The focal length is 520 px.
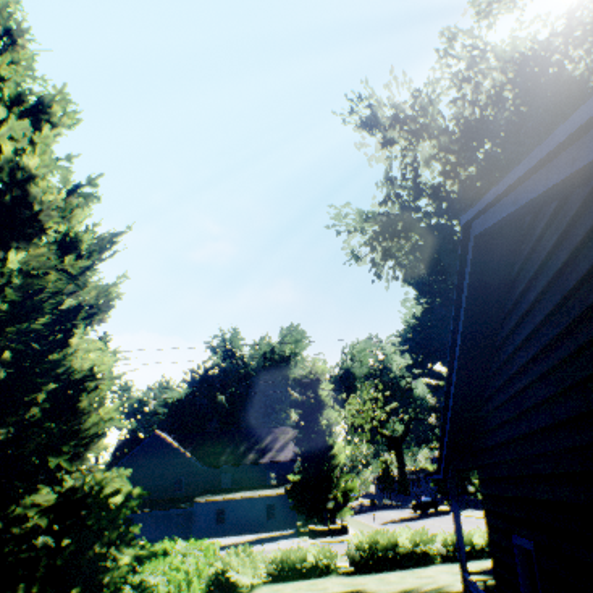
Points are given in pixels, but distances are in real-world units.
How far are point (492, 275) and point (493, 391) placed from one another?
218 centimetres

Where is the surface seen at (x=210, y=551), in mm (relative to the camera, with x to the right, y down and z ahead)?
(-3246, 10139, 20539)

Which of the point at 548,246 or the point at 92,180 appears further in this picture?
the point at 92,180

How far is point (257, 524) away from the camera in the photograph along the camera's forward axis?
169 feet

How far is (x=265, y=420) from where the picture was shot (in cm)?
7039

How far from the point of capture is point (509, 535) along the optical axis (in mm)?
6657

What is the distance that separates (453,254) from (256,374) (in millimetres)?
60508

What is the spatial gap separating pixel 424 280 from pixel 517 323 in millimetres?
17659

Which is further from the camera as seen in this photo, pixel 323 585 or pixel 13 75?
pixel 323 585

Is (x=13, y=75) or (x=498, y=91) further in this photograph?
(x=498, y=91)

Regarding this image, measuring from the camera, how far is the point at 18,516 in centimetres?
899

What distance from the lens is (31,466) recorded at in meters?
7.86

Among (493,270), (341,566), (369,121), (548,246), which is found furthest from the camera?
(369,121)

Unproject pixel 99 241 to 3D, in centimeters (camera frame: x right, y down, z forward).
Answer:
(-543, -150, 1542)

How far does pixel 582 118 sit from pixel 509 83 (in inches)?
912

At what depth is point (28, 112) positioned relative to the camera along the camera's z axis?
10848 mm

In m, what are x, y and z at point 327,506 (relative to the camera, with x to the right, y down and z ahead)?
(2.99, 18.89, 45.47)

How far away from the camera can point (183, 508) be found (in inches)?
2048

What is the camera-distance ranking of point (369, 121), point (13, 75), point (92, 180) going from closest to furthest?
point (13, 75), point (92, 180), point (369, 121)

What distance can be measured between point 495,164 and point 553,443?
18876 mm

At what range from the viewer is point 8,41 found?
12.1 metres

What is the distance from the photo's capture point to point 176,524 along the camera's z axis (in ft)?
184

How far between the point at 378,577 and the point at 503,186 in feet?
66.0
